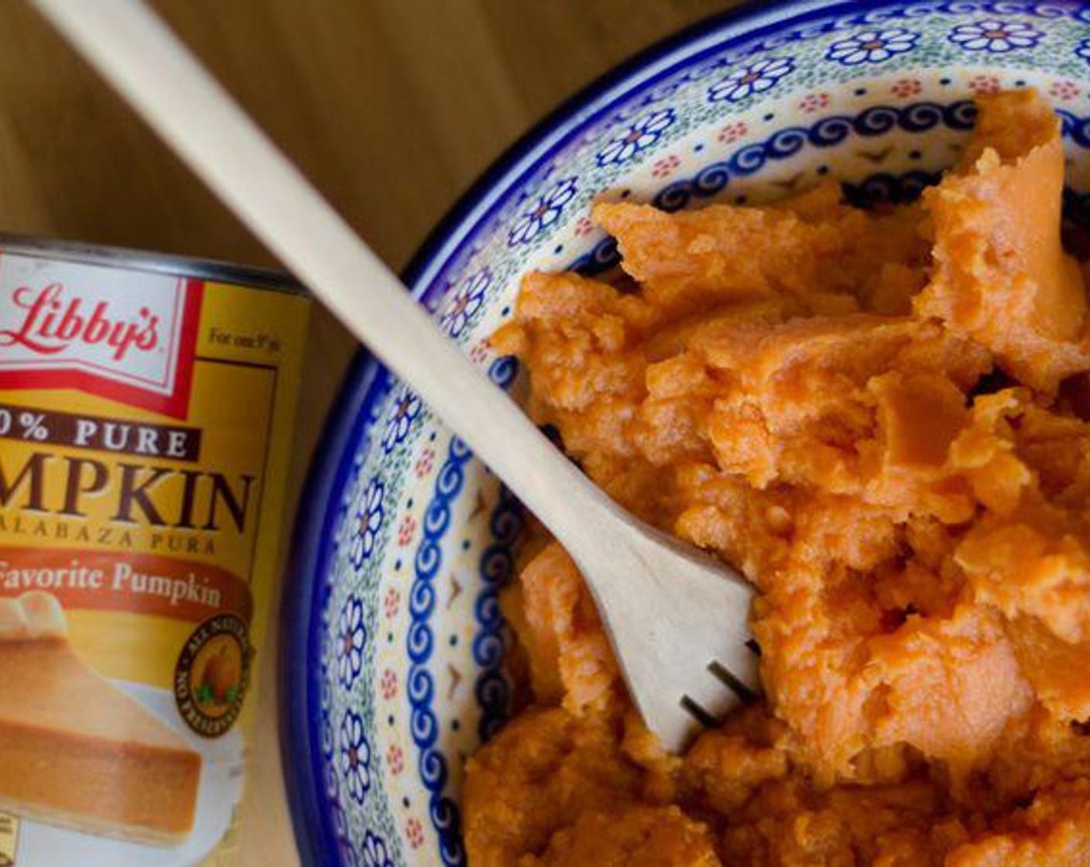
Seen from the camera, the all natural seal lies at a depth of 37.1cm.
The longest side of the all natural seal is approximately 2.2cm.
